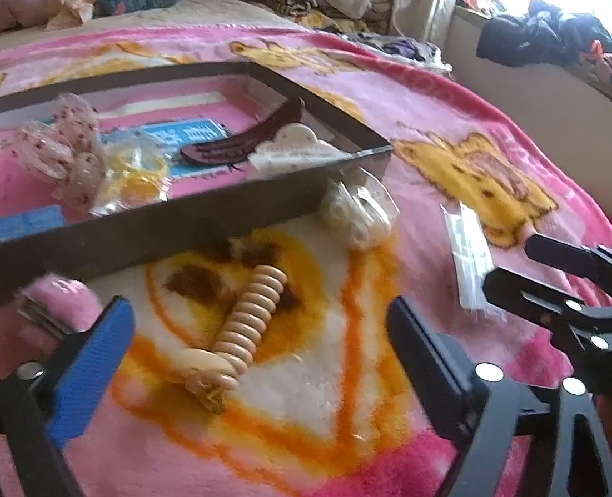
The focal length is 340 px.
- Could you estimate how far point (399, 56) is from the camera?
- 122.4 cm
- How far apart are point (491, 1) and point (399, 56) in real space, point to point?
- 101.2 cm
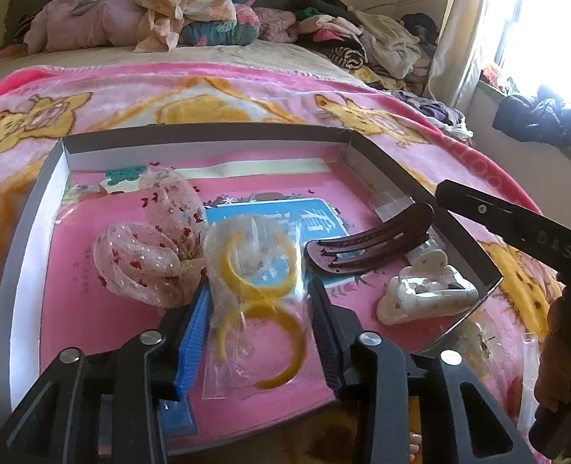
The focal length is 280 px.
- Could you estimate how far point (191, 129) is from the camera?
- 22.4 cm
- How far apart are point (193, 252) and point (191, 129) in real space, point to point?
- 14.0 cm
